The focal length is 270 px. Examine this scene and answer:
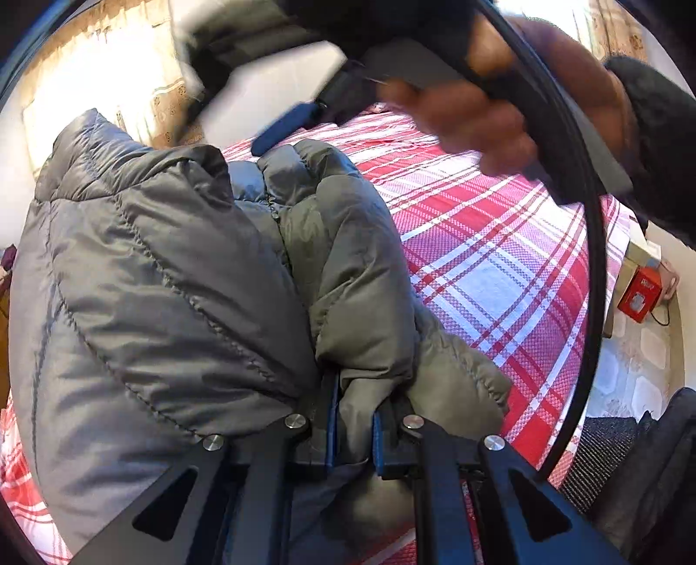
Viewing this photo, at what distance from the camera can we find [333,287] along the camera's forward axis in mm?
115

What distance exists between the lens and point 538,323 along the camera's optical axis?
0.508 ft

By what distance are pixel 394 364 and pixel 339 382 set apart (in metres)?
0.023

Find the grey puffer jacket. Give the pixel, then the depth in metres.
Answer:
(165, 278), 0.082 metres

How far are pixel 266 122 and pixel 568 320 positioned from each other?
2294 millimetres

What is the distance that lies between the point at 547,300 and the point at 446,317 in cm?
8.7

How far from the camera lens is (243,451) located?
0.209 ft

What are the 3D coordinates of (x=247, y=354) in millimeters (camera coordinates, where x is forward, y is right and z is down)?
(94, -39, 22)

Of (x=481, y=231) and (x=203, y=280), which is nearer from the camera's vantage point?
(x=203, y=280)

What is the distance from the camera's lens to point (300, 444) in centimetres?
7.0

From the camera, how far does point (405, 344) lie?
0.332 ft

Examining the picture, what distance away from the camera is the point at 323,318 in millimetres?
113

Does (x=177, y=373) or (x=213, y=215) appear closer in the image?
(x=177, y=373)

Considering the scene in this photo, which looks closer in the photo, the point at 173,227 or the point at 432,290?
the point at 173,227

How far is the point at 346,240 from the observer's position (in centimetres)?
12.0

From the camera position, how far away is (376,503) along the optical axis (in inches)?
3.13

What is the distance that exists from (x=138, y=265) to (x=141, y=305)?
1.7 cm

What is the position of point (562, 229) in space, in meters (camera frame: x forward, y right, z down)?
(0.222, 0.233, -0.074)
